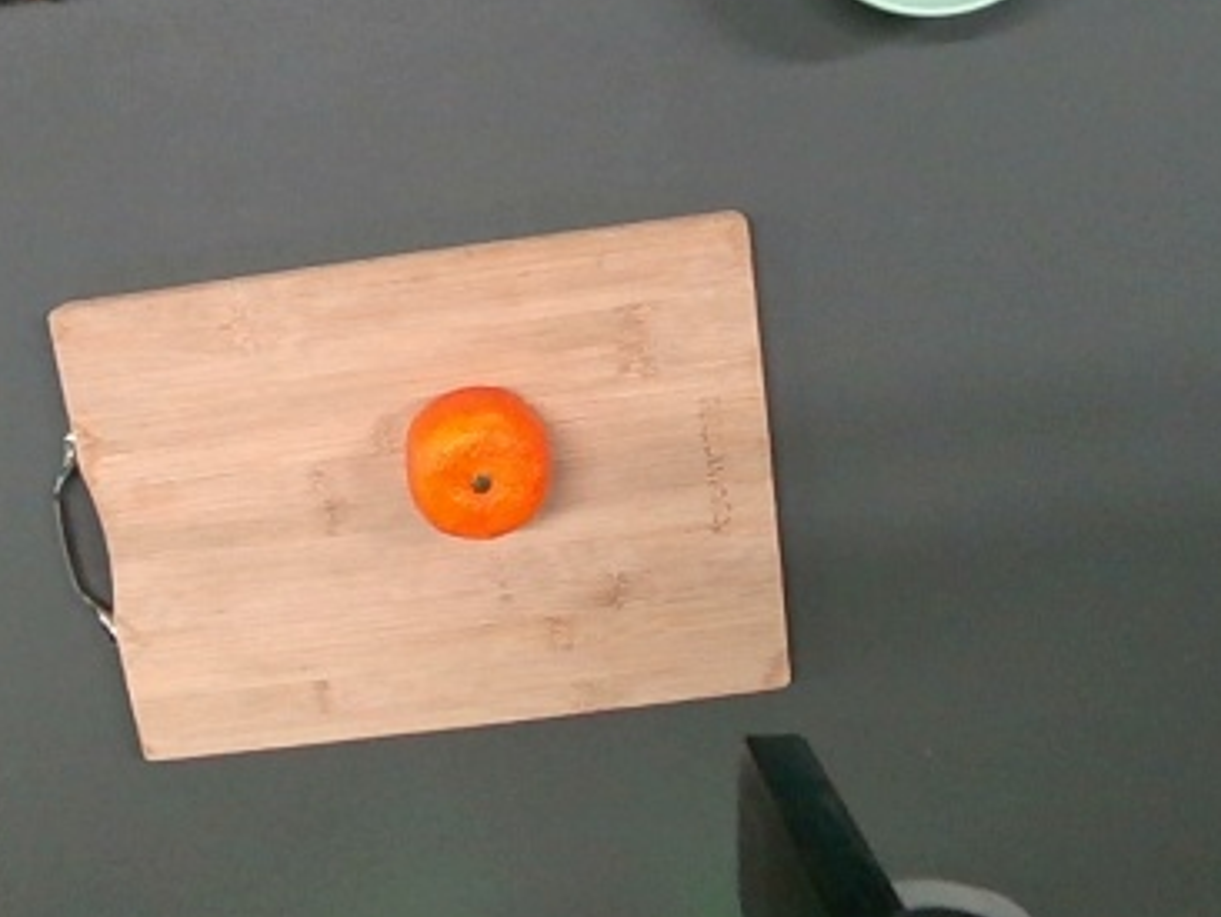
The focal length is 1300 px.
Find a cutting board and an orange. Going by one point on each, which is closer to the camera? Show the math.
Cutting board: at (291, 605), depth ≈ 63.8 cm
Orange: at (478, 438), depth ≈ 56.4 cm
Depths: 56.4 < 63.8
Closer: orange
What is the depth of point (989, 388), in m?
0.619
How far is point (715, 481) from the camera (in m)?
0.618
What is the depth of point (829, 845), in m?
0.122
